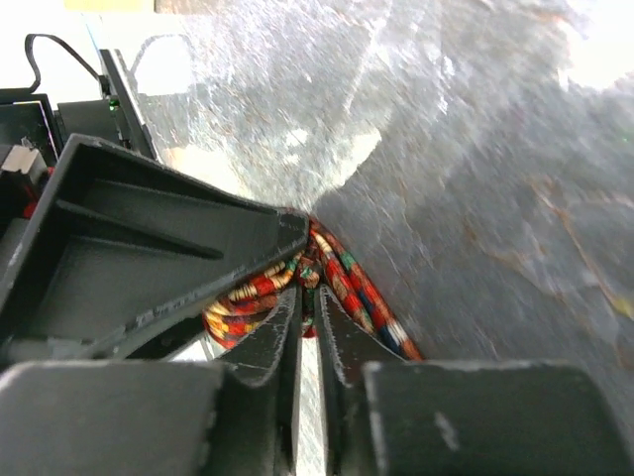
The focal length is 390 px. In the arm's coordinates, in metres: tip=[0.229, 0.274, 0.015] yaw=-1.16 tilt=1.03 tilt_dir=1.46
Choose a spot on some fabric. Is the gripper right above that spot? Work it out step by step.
Fabric: at (239, 311)
Spot straight below the gripper: (310, 292)
Offset right in the image ≈ -0.005 m
Offset up in the image ≈ 0.000 m
Image right, in the arm's axes = (cos(yaw), sin(yaw)) = (cos(-1.16), sin(-1.16)) = (0.399, -0.917)
Image up, in the arm's axes = (-sin(yaw), cos(yaw)) = (0.917, 0.399)
Move = offset right × image right + offset up × image up = -0.005 × (0.399, -0.917) + 0.000 × (0.917, 0.399) = (-0.002, 0.005) m
Target = tip + move = (0.229, 0.274) + (-0.002, 0.005) = (0.227, 0.279) m
Length of the move = √((-0.002)² + 0.005²) = 0.005 m
Lined up (within 0.02 m)? 0.005 < 0.02, so yes
